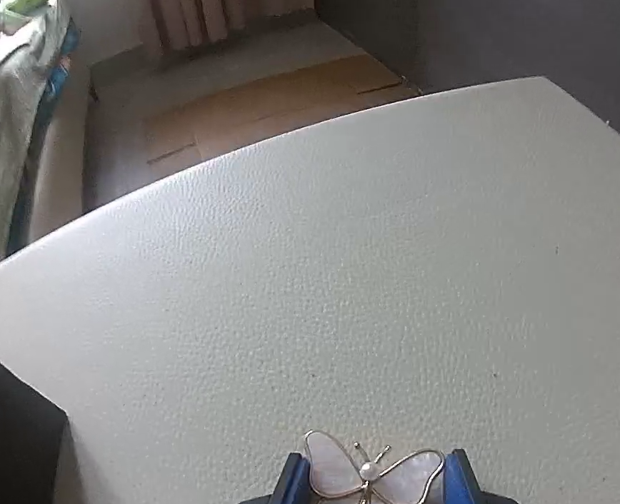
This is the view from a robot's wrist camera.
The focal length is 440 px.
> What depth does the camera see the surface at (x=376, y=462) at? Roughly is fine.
About 11 centimetres.
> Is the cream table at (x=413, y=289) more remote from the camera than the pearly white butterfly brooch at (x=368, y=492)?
Yes.
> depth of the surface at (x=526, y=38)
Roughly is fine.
About 64 centimetres.
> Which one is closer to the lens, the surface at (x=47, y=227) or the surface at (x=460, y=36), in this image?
The surface at (x=47, y=227).
